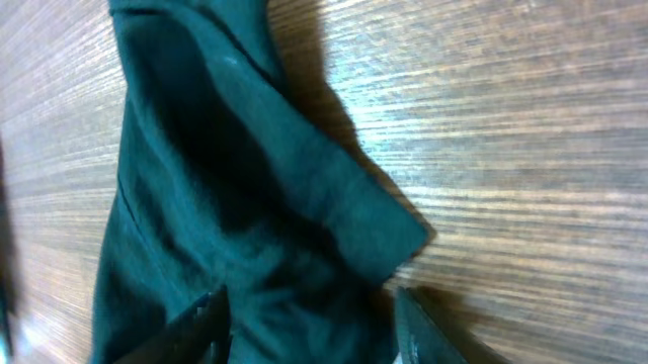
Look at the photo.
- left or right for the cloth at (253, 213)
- For alignment with the cloth, the direction of travel is left.
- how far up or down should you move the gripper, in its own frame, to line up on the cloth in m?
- In the gripper's frame, the cloth sits relative to its pointing line, up or down, at 0.02 m up.
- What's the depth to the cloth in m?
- The image puts the cloth at a depth of 0.10 m.
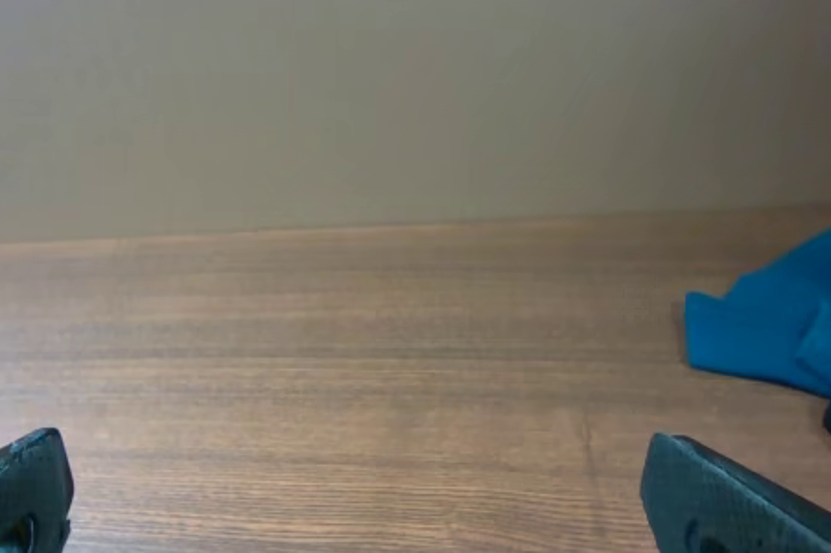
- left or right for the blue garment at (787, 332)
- For alignment with the blue garment at (787, 332), the direction of travel is right.
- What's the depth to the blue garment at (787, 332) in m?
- The image puts the blue garment at (787, 332) at a depth of 0.39 m.
